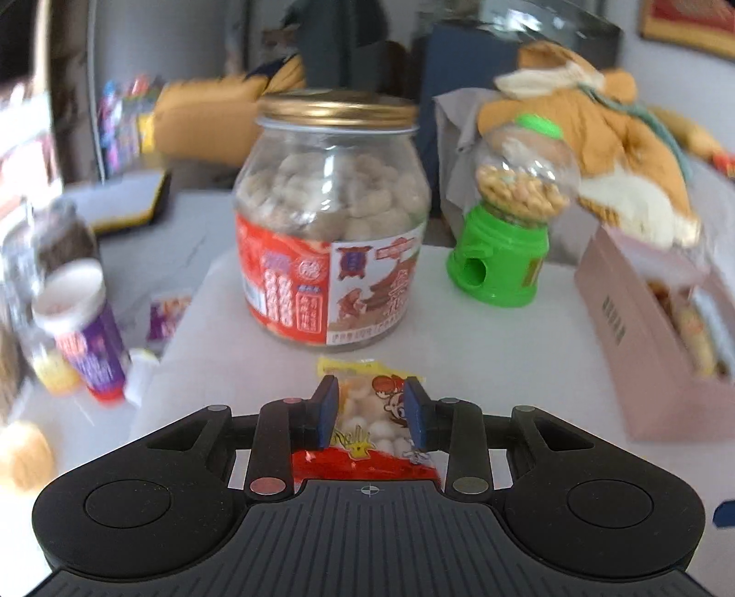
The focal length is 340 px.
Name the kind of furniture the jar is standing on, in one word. Table
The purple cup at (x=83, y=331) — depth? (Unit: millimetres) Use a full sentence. The distance between the camera and the purple cup at (x=83, y=331) comes out to 210 mm.
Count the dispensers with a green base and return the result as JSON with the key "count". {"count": 1}
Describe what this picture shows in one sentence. A black gripper is positioned around a small red and yellow snack packet on a white surface, with a large gold-lidded jar, a green candy dispenser and a pink box nearby.
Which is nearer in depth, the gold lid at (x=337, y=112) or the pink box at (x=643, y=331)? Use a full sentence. Comparing the gold lid at (x=337, y=112) with the pink box at (x=643, y=331), the nearer to the camera is the gold lid.
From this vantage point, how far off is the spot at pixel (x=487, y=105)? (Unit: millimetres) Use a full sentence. The spot at pixel (x=487, y=105) lies at roughly 961 mm from the camera.
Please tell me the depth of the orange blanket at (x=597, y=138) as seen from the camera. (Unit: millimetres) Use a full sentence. From where the picture was taken, the orange blanket at (x=597, y=138) is about 677 mm away.
